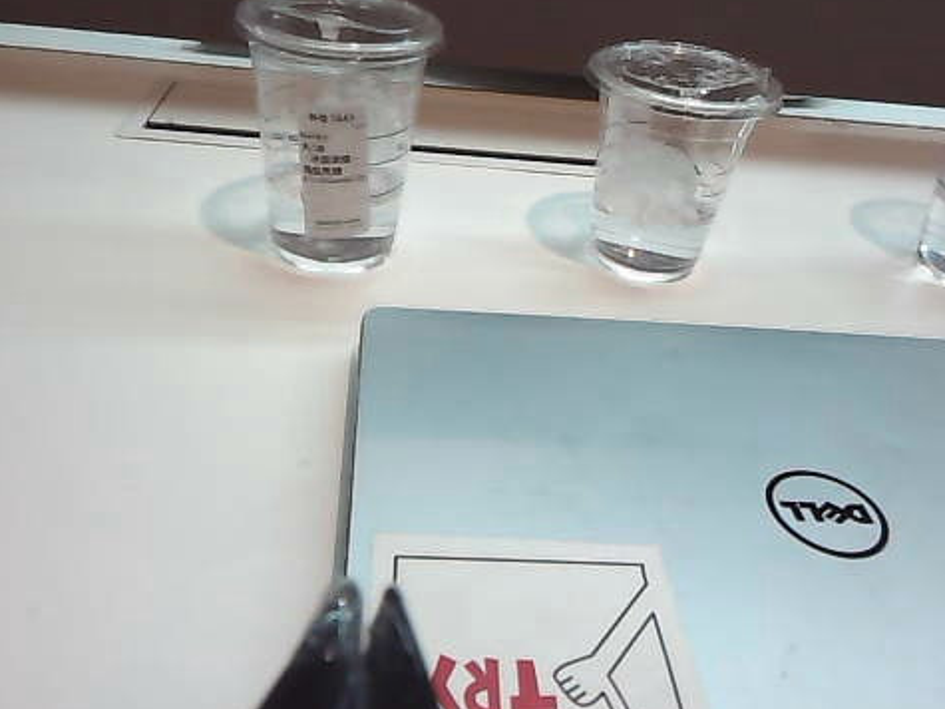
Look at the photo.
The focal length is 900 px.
| the cup located at (341, 52) or the laptop nearest fingertips | laptop |
